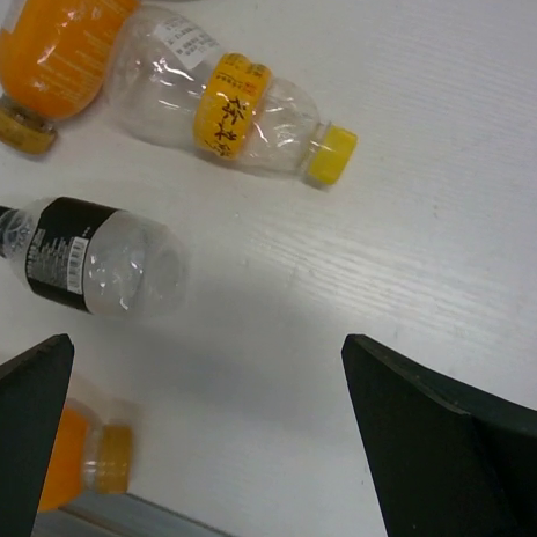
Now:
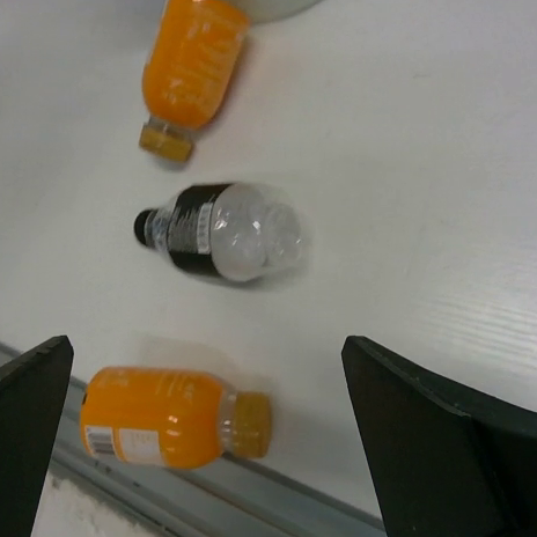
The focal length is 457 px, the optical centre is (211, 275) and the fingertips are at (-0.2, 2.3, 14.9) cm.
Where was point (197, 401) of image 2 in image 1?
[62, 438]
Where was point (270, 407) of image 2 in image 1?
[131, 439]
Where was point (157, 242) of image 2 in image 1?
[9, 252]
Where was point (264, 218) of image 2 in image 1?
[147, 262]
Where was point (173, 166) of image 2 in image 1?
[28, 156]
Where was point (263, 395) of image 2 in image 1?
[127, 426]
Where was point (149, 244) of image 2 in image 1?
out of view
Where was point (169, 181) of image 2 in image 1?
[23, 171]
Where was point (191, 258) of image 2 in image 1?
[55, 289]
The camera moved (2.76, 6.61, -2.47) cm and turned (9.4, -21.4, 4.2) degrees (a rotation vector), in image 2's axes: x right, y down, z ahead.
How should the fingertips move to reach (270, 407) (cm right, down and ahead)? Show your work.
Same point in image 1: (131, 439)
Lens distortion: small
With the camera's turn undone = (131, 439) rotated by (-9.4, 21.4, -4.2) degrees = (321, 532)
Disparity in y = 532 - 407 = 125 px
Pixels from centre = 532 - 275 = 257 px
Depth = (focal length * move down - pixels from centre * move ahead) / disparity = (457 * 6.61 - 257 * (-2.47)) / 125 = (3020.77 - (-634.79)) / 125 = 3655.56 / 125 = 29.2 cm
Right of the camera = (x - centre x) * depth / focal length = (270 - 211) * 29.2 / 457 = 3.8 cm
Down from the camera = (y - centre y) * depth / focal length = (407 - 275) * 29.2 / 457 = 8.4 cm
From the fingertips = (right, down, depth) - fingertips = (3.8, 8.4, 29.2) - (-0.2, 2.3, 14.9) = (4.0, 6.1, 14.3) cm
Would closing now pinch that exact spot? no
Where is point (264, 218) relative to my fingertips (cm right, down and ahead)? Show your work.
Same point in image 1: (147, 262)
Lens distortion: small
With the camera's turn undone = (147, 262) rotated by (-9.4, 21.4, -4.2) degrees = (323, 337)
Disparity in y = 337 - 218 = 119 px
Pixels from centre = 337 - 275 = 62 px
Depth = (focal length * move down - pixels from centre * move ahead) / disparity = (457 * 6.61 - 62 * (-2.47)) / 119 = (3020.77 - (-153.14)) / 119 = 3173.91 / 119 = 26.7 cm
Right of the camera = (x - centre x) * depth / focal length = (264 - 211) * 26.7 / 457 = 3.1 cm
Down from the camera = (y - centre y) * depth / focal length = (218 - 275) * 26.7 / 457 = -3.3 cm
From the fingertips = (right, down, depth) - fingertips = (3.1, -3.3, 26.7) - (-0.2, 2.3, 14.9) = (3.3, -5.6, 11.8) cm
Would closing now pinch that exact spot? no
